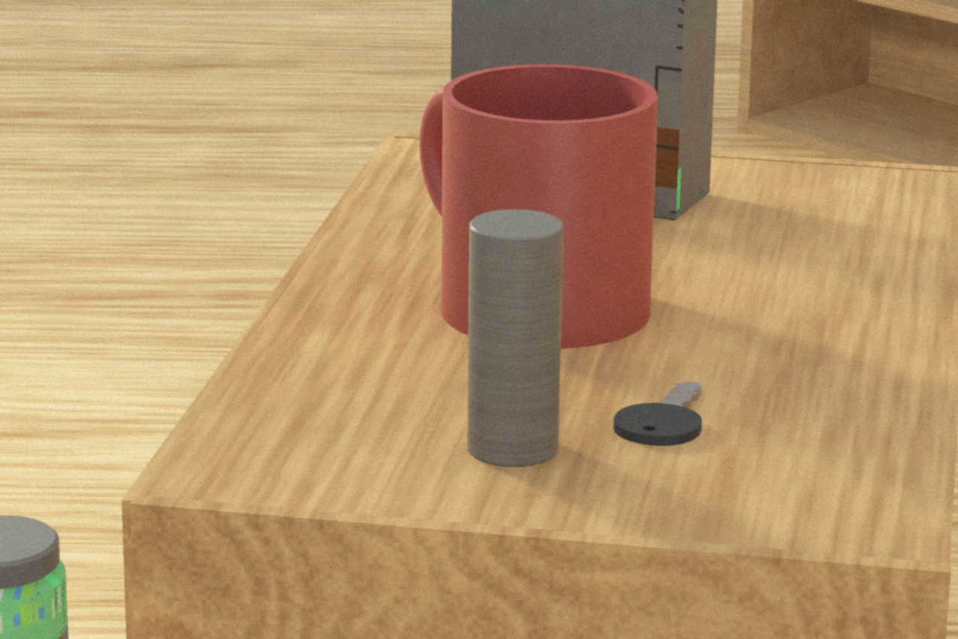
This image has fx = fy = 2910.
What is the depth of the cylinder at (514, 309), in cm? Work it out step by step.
Real size ≈ 7.5 cm
Opposite edges: (513, 466), (516, 210)
Size in pixels = √((516 - 513)² + (466 - 210)²) = 256 px
Distance from the camera = focal length × real size / size in pixels = 2910 × 7.5 / 256 = 85.3 cm
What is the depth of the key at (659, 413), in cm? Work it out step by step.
Real size ≈ 2.5 cm
Opposite edges: (615, 415), (696, 413)
Size in pixels = √((696 - 615)² + (415 - 413)²) = 81 px
Distance from the camera = focal length × real size / size in pixels = 2910 × 2.5 / 81 = 89.8 cm
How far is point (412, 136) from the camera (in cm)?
116.8
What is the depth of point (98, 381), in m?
2.012
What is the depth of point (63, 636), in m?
1.505
